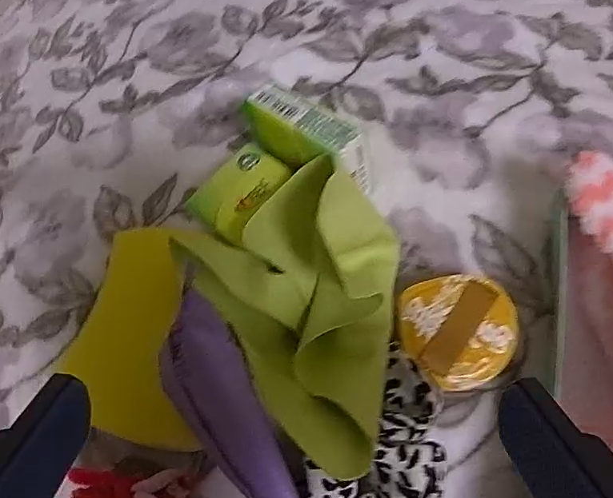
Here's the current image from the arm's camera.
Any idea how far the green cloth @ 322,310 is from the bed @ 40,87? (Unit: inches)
13.0
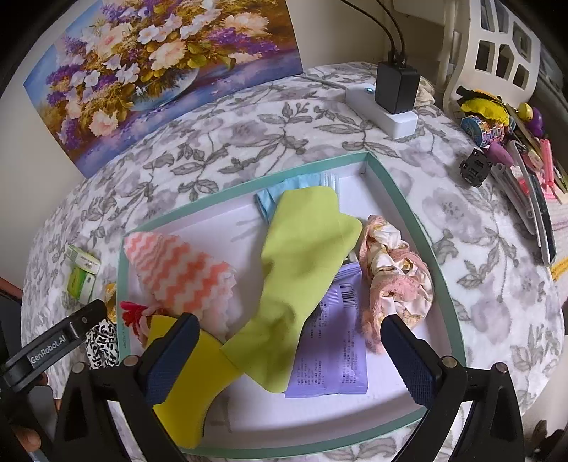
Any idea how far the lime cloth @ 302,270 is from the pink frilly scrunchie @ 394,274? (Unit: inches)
2.5
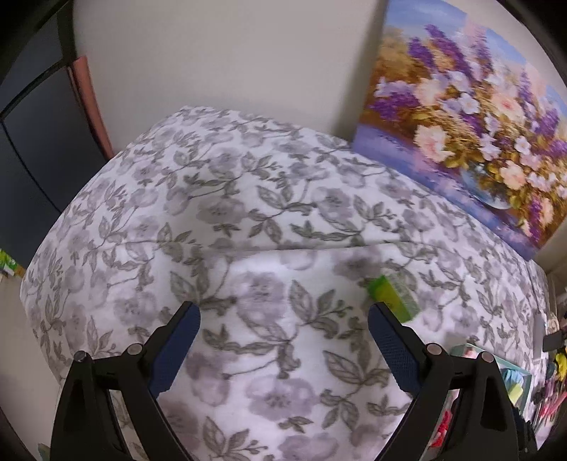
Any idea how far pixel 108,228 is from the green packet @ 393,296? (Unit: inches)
17.4
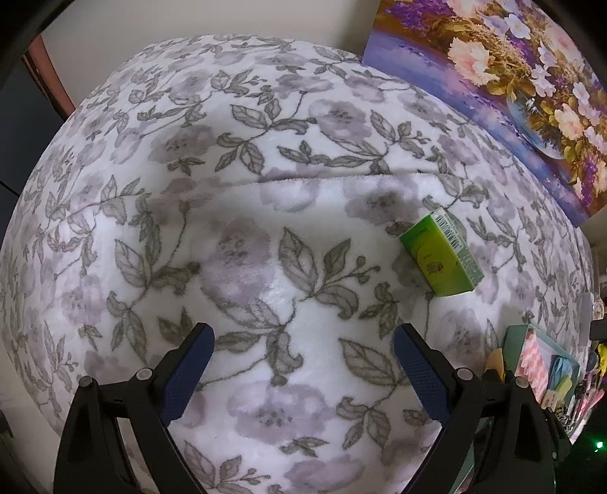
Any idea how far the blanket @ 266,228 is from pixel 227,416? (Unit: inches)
5.9
